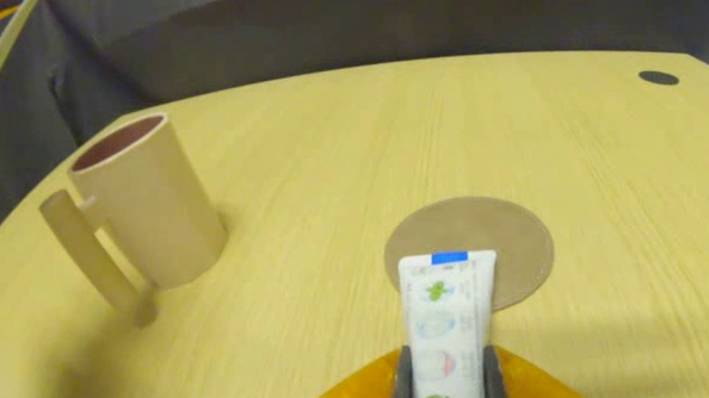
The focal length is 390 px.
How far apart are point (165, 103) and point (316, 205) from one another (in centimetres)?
65.8

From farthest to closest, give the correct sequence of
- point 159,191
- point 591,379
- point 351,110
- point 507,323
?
point 351,110, point 159,191, point 507,323, point 591,379

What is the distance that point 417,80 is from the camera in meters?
0.452

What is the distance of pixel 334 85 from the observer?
510mm

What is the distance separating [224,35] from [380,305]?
62.6 cm

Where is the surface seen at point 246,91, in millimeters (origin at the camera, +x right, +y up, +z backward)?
(-193, 201, -612)

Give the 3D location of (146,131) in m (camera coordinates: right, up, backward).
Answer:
(-0.145, 0.048, -0.226)

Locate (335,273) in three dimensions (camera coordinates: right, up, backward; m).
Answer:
(-0.011, -0.046, -0.207)

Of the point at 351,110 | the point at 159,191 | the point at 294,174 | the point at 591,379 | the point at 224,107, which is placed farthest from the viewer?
the point at 224,107

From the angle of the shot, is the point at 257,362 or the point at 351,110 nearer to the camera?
the point at 257,362

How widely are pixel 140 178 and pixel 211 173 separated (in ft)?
0.565

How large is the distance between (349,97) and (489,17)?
0.825 ft

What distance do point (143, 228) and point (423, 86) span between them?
352 millimetres

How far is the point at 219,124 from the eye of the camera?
1.606ft

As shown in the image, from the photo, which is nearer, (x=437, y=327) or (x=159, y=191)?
(x=437, y=327)

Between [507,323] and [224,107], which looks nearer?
[507,323]

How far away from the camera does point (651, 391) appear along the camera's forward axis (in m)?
0.099

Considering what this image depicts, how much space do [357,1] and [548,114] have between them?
0.373m

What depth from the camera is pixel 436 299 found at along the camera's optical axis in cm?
15.1

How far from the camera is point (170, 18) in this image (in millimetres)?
612

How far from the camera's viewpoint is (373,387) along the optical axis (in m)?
0.113

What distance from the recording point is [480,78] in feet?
1.378

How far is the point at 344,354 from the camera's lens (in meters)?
0.162
